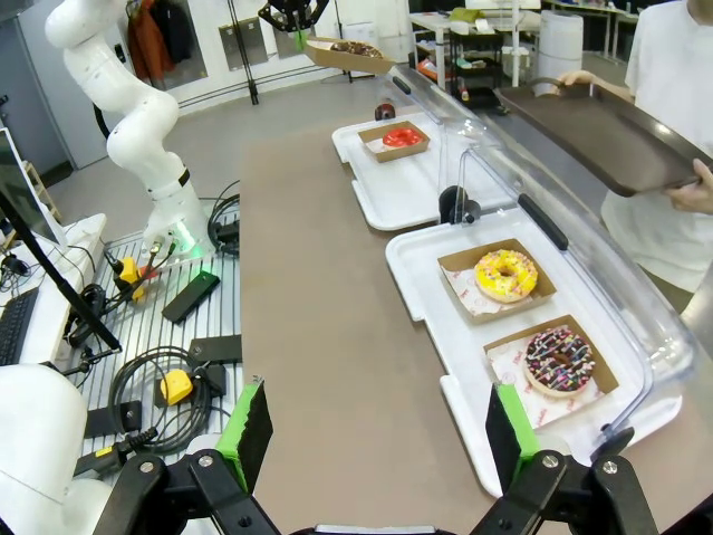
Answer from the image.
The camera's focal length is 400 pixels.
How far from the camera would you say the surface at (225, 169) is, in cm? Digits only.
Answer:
289.8
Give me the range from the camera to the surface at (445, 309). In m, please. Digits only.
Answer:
0.582
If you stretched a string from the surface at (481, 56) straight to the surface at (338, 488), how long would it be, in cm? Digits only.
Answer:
377.8
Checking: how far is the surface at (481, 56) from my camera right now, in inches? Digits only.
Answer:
128.3
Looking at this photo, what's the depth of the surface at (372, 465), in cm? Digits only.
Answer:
44.1
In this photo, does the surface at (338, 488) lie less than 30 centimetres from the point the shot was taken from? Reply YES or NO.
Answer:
NO.
